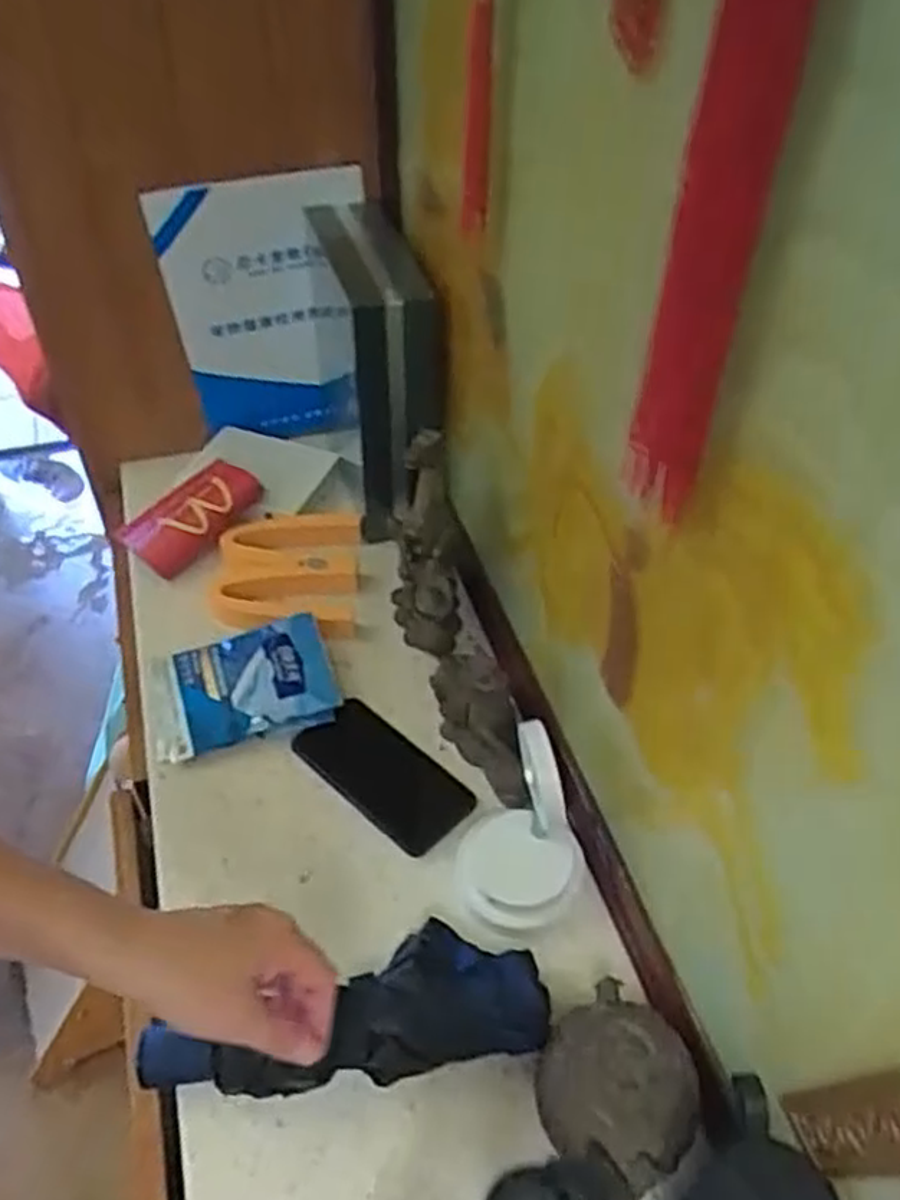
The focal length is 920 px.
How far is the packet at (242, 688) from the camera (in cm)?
82.1
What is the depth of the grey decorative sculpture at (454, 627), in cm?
79.7
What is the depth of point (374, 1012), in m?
0.598
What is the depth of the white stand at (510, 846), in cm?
68.8
